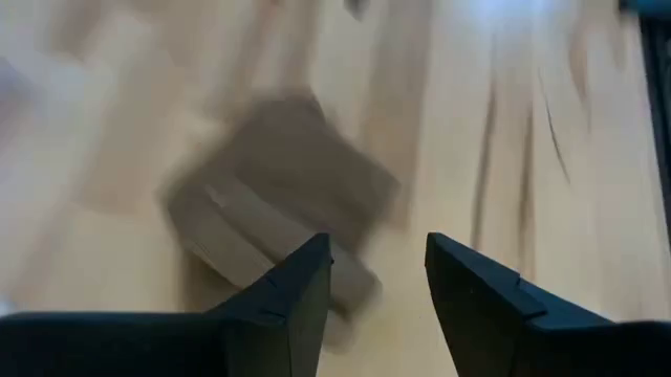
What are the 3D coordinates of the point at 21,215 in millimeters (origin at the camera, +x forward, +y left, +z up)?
(216, 204, -15)

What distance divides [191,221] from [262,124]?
85 millimetres

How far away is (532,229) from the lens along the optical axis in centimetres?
24.6

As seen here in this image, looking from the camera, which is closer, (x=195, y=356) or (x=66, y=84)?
(x=195, y=356)

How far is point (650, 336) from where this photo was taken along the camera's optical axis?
1.35 inches

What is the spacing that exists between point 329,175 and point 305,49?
10.8 centimetres

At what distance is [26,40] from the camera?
10.12 inches

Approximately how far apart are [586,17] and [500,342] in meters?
0.360

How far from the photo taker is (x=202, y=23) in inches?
10.76

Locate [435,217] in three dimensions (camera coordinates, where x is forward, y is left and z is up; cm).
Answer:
(24.3, -6.9, -1.8)

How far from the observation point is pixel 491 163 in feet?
0.853

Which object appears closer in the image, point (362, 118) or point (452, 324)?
point (452, 324)

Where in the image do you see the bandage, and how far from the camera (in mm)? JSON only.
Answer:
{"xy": [278, 199], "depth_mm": 236}

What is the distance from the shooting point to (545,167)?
0.263m

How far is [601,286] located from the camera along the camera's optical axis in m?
0.237

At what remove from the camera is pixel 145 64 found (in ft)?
0.846

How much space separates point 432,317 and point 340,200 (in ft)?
0.324
